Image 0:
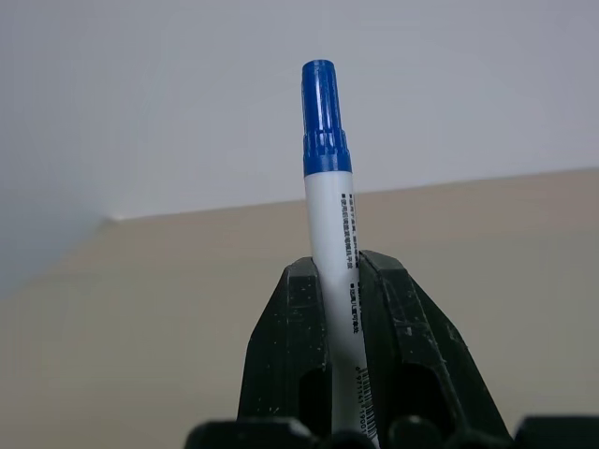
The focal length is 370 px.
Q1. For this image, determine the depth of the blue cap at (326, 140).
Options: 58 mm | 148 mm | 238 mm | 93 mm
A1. 93 mm

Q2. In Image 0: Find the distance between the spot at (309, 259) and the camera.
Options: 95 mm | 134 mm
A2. 95 mm

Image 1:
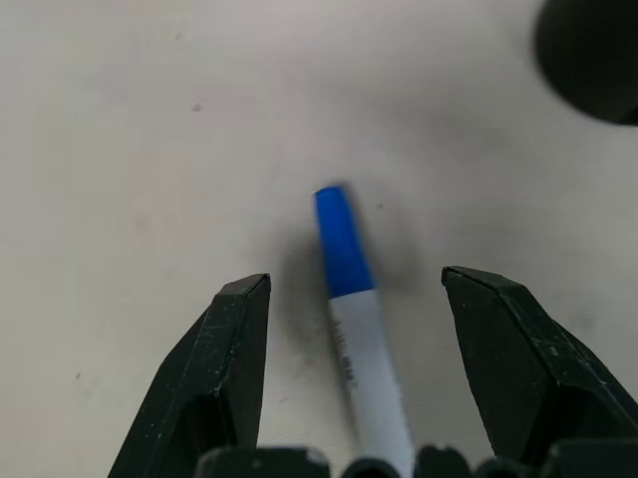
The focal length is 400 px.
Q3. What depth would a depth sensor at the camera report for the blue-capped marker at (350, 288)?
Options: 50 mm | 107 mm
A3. 107 mm

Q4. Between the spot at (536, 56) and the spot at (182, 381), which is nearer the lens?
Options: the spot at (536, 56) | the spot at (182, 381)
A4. the spot at (182, 381)

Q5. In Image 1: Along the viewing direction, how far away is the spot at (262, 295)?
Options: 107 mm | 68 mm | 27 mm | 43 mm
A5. 107 mm

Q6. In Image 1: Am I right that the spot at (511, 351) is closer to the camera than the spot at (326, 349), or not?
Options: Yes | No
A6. Yes

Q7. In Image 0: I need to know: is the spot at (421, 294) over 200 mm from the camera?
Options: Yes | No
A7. No

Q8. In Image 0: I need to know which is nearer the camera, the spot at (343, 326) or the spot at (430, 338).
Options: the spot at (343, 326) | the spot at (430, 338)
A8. the spot at (430, 338)

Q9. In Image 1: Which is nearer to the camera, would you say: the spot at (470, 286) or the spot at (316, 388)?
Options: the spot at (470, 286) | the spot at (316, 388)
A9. the spot at (470, 286)

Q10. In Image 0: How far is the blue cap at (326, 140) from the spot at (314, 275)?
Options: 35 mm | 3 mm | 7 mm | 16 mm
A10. 35 mm

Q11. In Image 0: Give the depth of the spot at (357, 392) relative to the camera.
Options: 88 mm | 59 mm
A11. 88 mm

